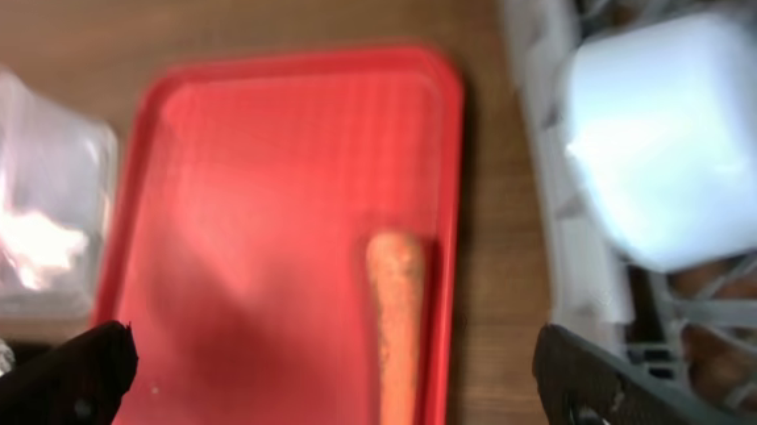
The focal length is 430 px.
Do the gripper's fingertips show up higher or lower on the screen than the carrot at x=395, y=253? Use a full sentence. In the picture, the gripper's fingertips appear lower than the carrot at x=395, y=253.
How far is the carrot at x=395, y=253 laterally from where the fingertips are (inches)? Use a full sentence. To line the gripper up with the carrot at x=395, y=253, it needs to move 1.6 in right.
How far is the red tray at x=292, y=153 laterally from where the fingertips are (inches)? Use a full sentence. To line the gripper up with the red tray at x=292, y=153, it needs to move 1.3 in left.
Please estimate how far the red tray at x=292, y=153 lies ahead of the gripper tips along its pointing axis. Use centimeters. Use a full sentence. The gripper's remaining advance to be level with the red tray at x=292, y=153 is 26.3 cm.
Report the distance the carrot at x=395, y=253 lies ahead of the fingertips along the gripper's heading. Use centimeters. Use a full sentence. The along-axis distance from the fingertips to the carrot at x=395, y=253 works out to 15.8 cm.
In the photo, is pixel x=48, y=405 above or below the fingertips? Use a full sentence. In the photo, pixel x=48, y=405 is below the fingertips.
